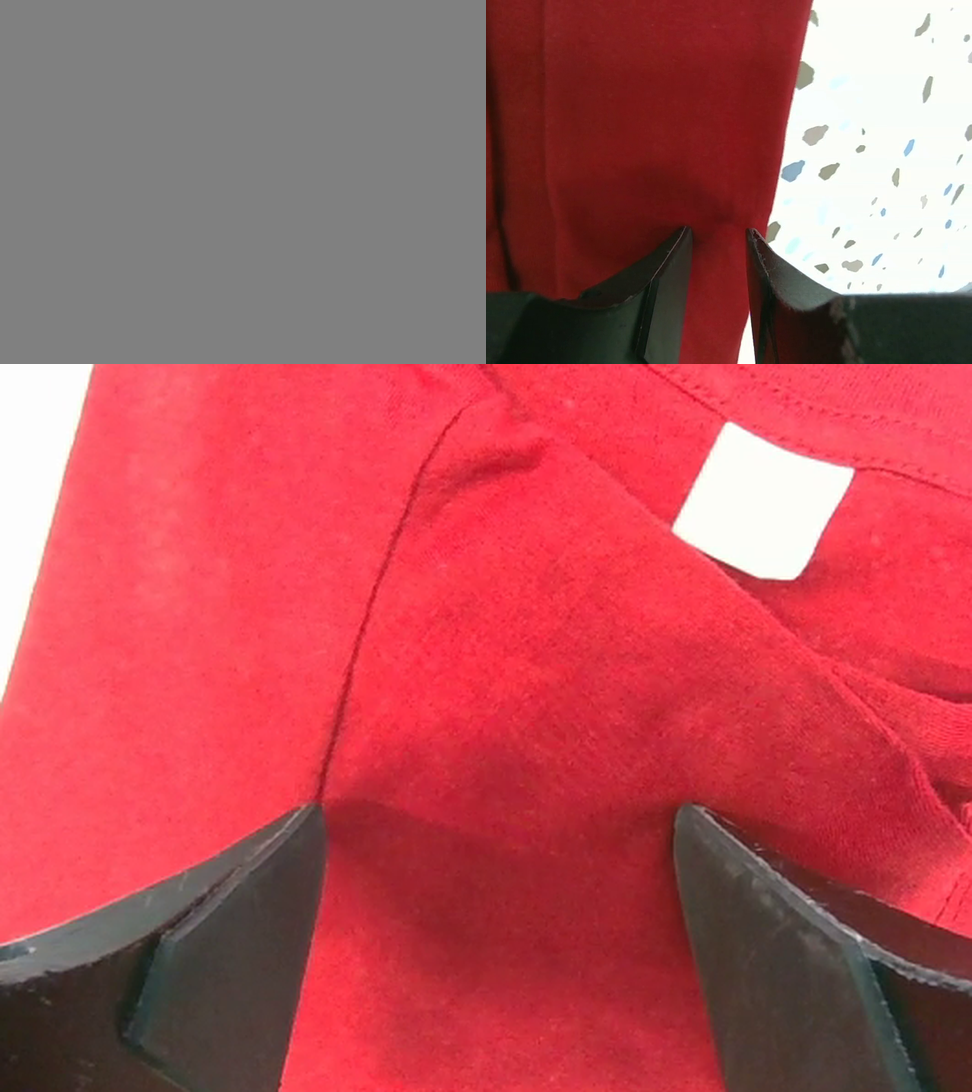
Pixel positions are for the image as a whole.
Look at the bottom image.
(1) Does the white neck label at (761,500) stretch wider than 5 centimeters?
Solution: nope
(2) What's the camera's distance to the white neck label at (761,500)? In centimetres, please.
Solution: 14 centimeters
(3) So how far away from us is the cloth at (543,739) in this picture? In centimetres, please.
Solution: 14 centimeters
